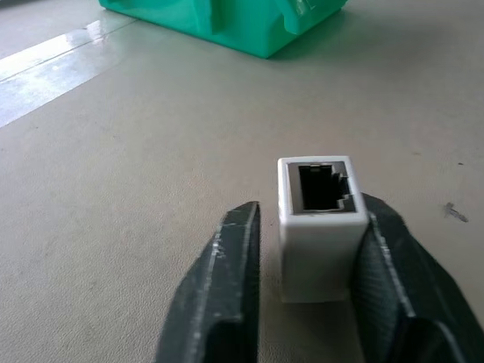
Looking at the picture, what's the actual width of the white coupler? Use meters.
A grasp on the white coupler requires a jaw opening of about 0.020 meters.
What is the longest dimension of the white coupler? Use meters.
Judging from the image, the white coupler is about 0.038 meters long.
